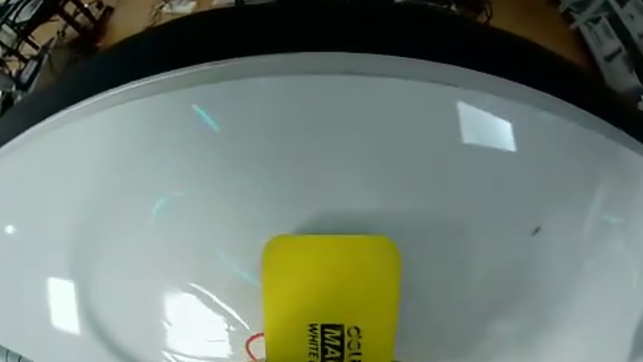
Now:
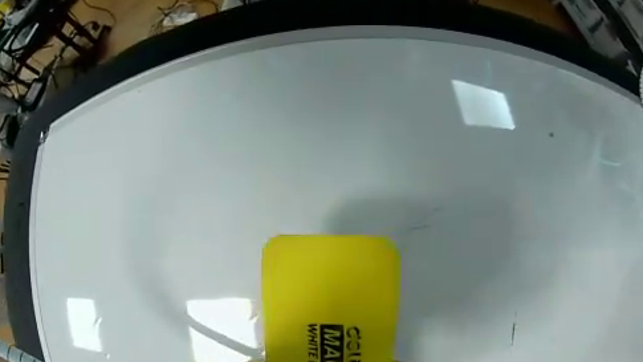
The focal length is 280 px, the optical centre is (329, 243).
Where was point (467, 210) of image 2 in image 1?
hidden
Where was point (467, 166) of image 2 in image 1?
hidden
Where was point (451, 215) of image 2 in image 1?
hidden
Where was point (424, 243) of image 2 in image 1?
out of view
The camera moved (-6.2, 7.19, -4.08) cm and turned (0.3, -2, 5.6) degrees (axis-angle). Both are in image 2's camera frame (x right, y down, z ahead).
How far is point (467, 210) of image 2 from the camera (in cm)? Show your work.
Same point in image 1: hidden, so can't triangulate
Depth ≈ 16.3 cm
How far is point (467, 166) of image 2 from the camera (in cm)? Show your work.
Same point in image 1: hidden, so can't triangulate
Depth ≈ 16.3 cm
